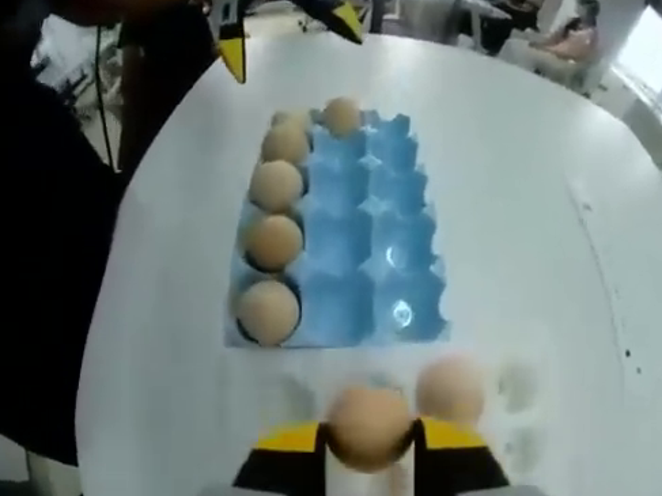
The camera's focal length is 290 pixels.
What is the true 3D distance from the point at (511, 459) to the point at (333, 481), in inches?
The distance is about 4.6 inches.
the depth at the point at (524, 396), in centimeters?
I'd estimate 14.1 centimeters.
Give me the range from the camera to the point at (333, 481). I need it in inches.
Close to 4.8 inches.
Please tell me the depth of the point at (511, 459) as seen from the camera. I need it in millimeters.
118 millimeters, roughly.
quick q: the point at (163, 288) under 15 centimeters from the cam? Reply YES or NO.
NO
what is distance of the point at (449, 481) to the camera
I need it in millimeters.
The point at (449, 481) sits about 49 millimeters away.
